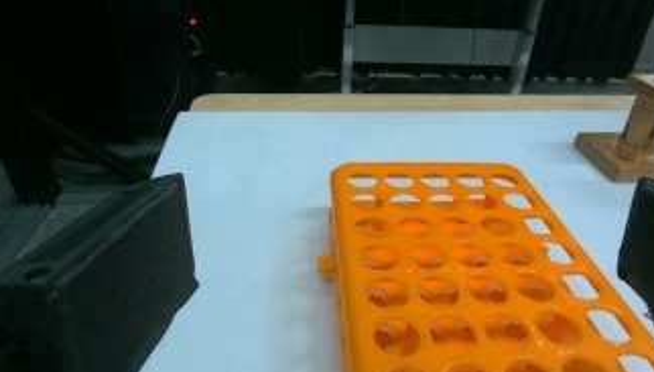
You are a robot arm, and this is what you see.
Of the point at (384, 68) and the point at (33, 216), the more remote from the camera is the point at (384, 68).
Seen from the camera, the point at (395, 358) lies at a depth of 6 inches.
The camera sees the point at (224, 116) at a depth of 17 inches.
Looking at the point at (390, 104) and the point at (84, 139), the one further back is the point at (84, 139).
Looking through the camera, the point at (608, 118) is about 19 inches away.
